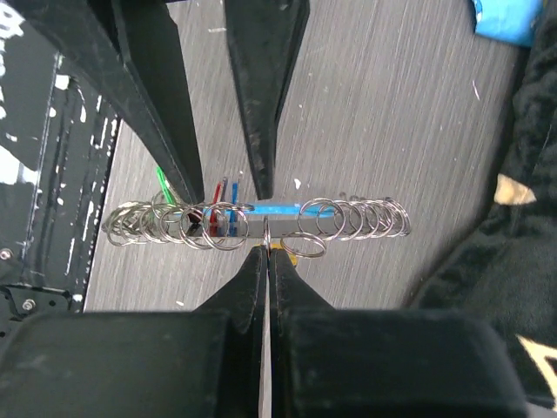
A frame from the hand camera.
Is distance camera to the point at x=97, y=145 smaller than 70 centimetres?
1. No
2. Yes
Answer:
2
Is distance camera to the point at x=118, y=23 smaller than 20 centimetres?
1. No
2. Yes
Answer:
2
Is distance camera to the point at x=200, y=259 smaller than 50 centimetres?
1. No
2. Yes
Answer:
2
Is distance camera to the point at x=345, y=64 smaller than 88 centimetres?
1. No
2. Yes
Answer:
2
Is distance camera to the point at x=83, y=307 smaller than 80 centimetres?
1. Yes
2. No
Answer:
1
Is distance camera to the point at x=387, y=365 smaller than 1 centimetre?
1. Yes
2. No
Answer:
2
